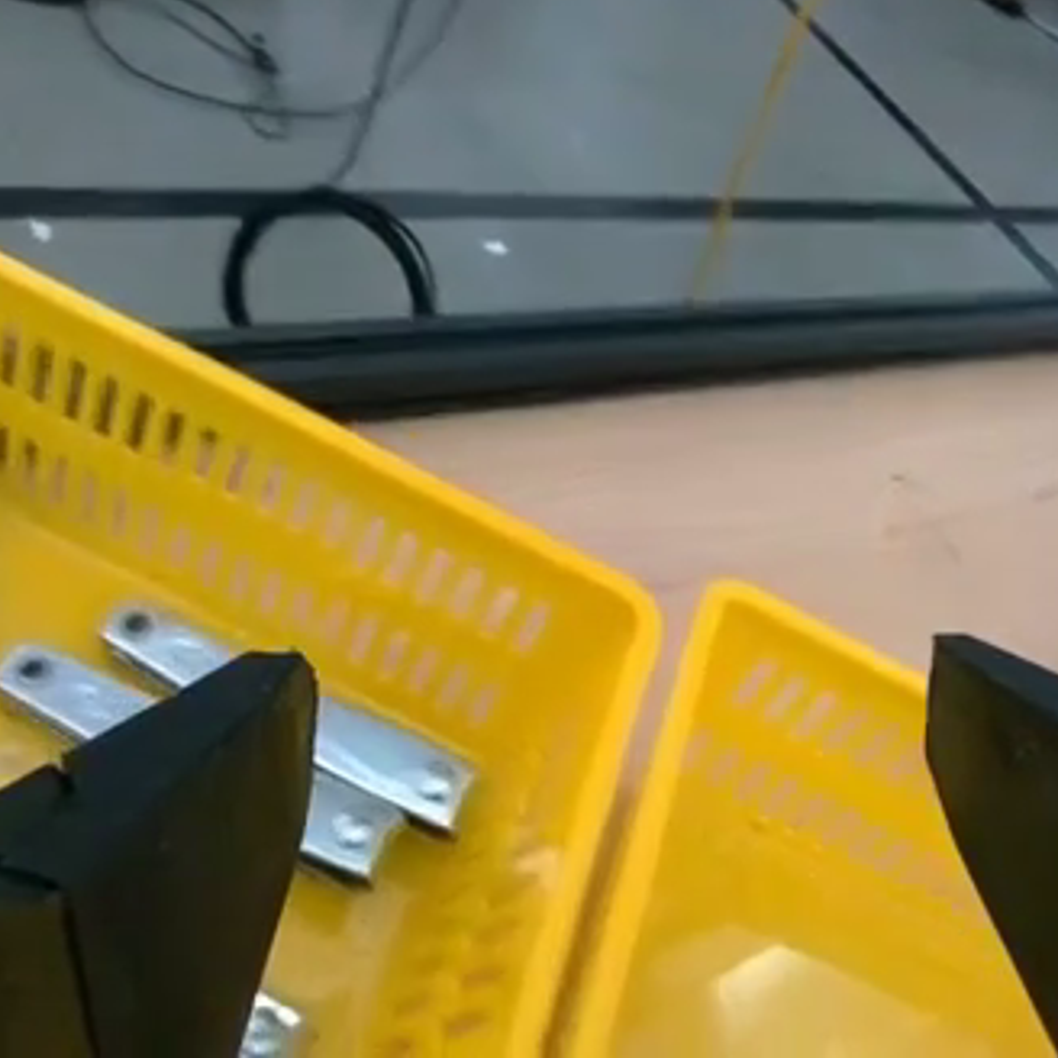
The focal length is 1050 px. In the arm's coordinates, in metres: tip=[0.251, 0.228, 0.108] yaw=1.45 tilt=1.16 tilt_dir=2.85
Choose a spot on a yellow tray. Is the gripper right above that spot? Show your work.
Yellow tray: pixel (795, 940)
Where the gripper would land: (354, 1004)
Error right in the image ≈ 0.092 m
Error up in the image ≈ 0.022 m
Image right, in the arm's axes = (cos(yaw), sin(yaw)) = (cos(1.45), sin(1.45)) = (0.121, 0.993)
Image up, in the arm's axes = (-sin(yaw), cos(yaw)) = (-0.993, 0.121)
Move = error right × image right + error up × image up = 0.092 × (0.121, 0.993) + 0.022 × (-0.993, 0.121) = (-0.011, 0.094) m
Target = tip + move = (0.251, 0.228) + (-0.011, 0.094) = (0.240, 0.322) m
Length of the move = √((-0.011)² + 0.094²) = 0.095 m
Lined up (within 0.02 m)? 0.095 ≥ 0.02, so no
